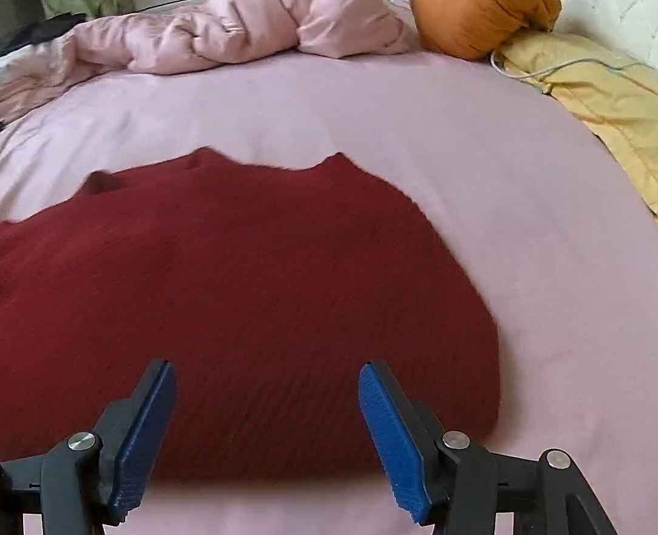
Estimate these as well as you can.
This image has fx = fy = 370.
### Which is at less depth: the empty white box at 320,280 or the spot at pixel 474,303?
can't see any empty white box

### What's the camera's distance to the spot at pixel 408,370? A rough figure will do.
20 centimeters

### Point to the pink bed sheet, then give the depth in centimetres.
480,181, 37 centimeters

